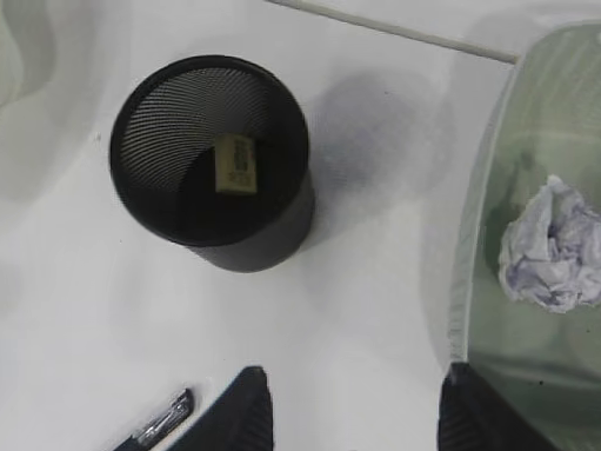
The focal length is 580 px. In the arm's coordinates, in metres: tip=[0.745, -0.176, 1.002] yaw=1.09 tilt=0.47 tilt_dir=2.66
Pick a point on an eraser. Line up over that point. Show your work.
Eraser: at (235, 163)
Spot straight below the gripper: (344, 321)
Gap right in the picture ≈ -0.061 m
Gap up in the picture ≈ 0.090 m
Picture right, in the arm's axes = (cos(yaw), sin(yaw)) = (cos(1.09), sin(1.09)) = (0.462, 0.887)
Picture up, in the arm's axes = (-sin(yaw), cos(yaw)) = (-0.887, 0.462)
Move = gap right * picture right + gap up * picture up = -0.061 * (0.462, 0.887) + 0.090 * (-0.887, 0.462) = (-0.108, -0.013) m
Target = tip + move = (0.745, -0.176) + (-0.108, -0.013) = (0.637, -0.189) m
Distance to move = sqrt((-0.108)^2 + (-0.013)^2) = 0.109 m
Lined up to begin with (within 0.02 m)? 0.109 >= 0.02, so no
